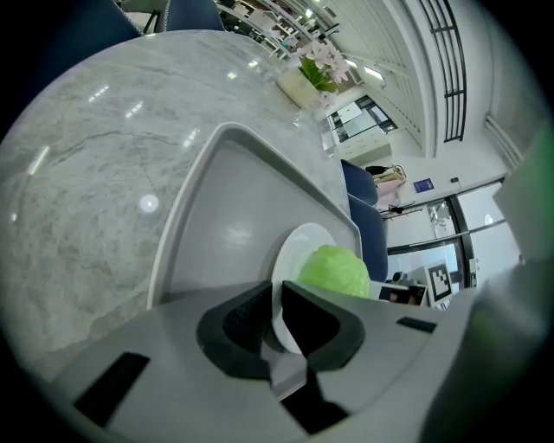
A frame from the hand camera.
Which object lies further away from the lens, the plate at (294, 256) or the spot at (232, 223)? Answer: the plate at (294, 256)
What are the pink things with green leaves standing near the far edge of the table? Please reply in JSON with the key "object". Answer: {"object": "flowers"}
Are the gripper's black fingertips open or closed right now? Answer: The gripper looks nearly closed, with only a narrow gap between its fingertips.
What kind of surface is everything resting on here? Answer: A shiny grey marble-look tabletop
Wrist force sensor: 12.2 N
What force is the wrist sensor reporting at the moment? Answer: The wrist force sensor is reporting 12.2 N.
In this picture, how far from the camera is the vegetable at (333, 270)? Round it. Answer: 0.12 metres
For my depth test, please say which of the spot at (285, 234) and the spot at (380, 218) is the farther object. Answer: the spot at (380, 218)
